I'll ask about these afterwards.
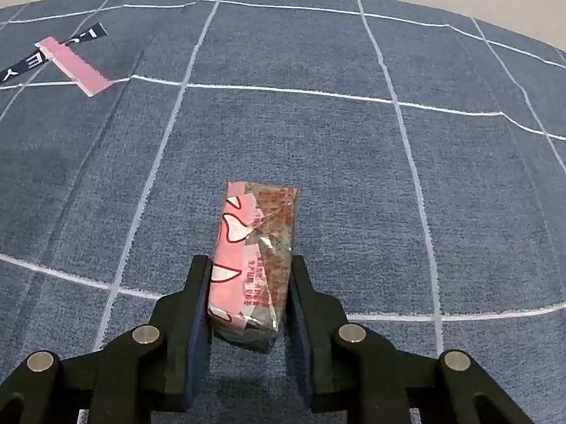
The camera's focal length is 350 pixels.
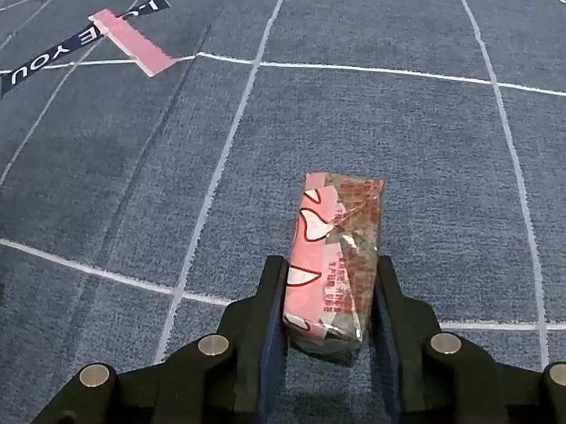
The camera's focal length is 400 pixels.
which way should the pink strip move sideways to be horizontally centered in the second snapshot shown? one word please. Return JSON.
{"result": "right"}
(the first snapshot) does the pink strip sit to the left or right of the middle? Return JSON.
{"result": "left"}
